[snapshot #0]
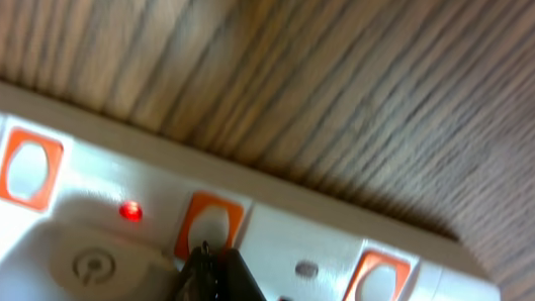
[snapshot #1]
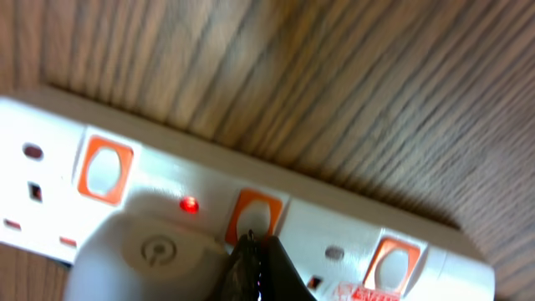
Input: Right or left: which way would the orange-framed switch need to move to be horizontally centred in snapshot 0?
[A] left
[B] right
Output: [B] right
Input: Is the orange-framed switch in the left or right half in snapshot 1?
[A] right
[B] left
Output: [B] left
